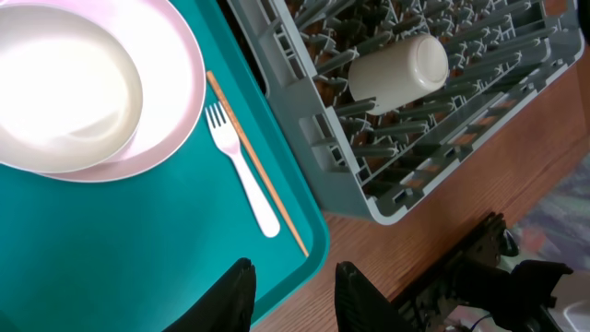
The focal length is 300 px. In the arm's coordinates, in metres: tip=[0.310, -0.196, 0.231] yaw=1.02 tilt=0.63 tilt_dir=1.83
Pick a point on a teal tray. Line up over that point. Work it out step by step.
Teal tray: pixel (117, 248)
Spot straight below the gripper: (190, 195)
Gap right in the picture: about -0.065 m
Gap up in the picture: about -0.048 m
Picture right, in the arm's axes = (cos(yaw), sin(yaw)) = (cos(1.02), sin(1.02)) = (0.523, 0.852)
Picture up, in the arm's axes = (-sin(yaw), cos(yaw)) = (-0.852, 0.523)
Move = gap right * picture right + gap up * picture up = -0.065 * (0.523, 0.852) + (-0.048) * (-0.852, 0.523) = (0.007, -0.080) m
New position = tip + move = (0.310, -0.196) + (0.007, -0.080) = (0.317, -0.276) m
Length of the move = sqrt(0.007^2 + (-0.080)^2) = 0.080 m
Lined up before the move (within 0.02 m)? 0.080 >= 0.02, so no
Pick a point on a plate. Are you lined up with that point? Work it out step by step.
Plate: pixel (146, 24)
Spot straight below the gripper: (190, 195)
Gap right in the picture: about -0.043 m
Gap up in the picture: about 0.163 m
Picture right, in the arm's axes = (cos(yaw), sin(yaw)) = (cos(1.02), sin(1.02)) = (0.523, 0.852)
Picture up, in the arm's axes = (-sin(yaw), cos(yaw)) = (-0.852, 0.523)
Move = gap right * picture right + gap up * picture up = -0.043 * (0.523, 0.852) + 0.163 * (-0.852, 0.523) = (-0.161, 0.049) m
New position = tip + move = (0.310, -0.196) + (-0.161, 0.049) = (0.149, -0.147) m
Length of the move = sqrt((-0.161)^2 + 0.049^2) = 0.168 m
Lined up (within 0.02 m)? 0.168 >= 0.02, so no
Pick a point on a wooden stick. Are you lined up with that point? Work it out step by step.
Wooden stick: pixel (218, 90)
Spot straight below the gripper: (190, 195)
Gap right in the picture: about 0.026 m
Gap up in the picture: about 0.109 m
Picture right, in the arm's axes = (cos(yaw), sin(yaw)) = (cos(1.02), sin(1.02)) = (0.523, 0.852)
Picture up, in the arm's axes = (-sin(yaw), cos(yaw)) = (-0.852, 0.523)
Move = gap right * picture right + gap up * picture up = 0.026 * (0.523, 0.852) + 0.109 * (-0.852, 0.523) = (-0.079, 0.079) m
New position = tip + move = (0.310, -0.196) + (-0.079, 0.079) = (0.231, -0.117) m
Length of the move = sqrt((-0.079)^2 + 0.079^2) = 0.112 m
Lined up (within 0.02 m)? 0.112 >= 0.02, so no
